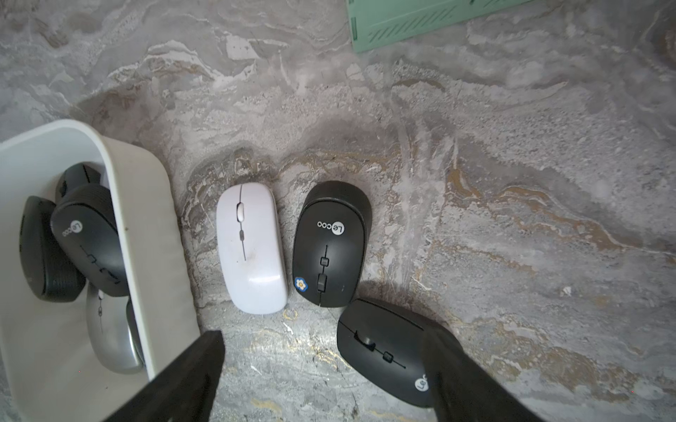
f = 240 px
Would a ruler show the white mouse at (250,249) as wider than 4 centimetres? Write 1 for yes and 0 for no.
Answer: 1
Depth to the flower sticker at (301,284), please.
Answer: Looking through the camera, the flower sticker at (301,284) is about 20.0 centimetres away.
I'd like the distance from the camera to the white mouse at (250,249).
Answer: The white mouse at (250,249) appears at a camera distance of 19.9 centimetres.
